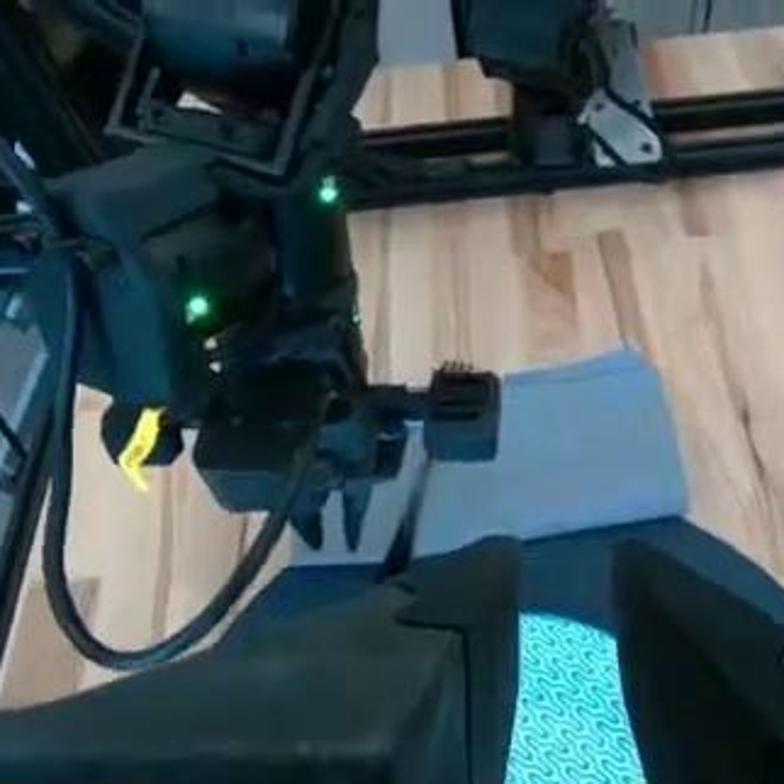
how far do I still have to push forward to be even with the grey napkin located at 585,473
Answer in centimetres. Reply in plain English. 35.0 cm forward.
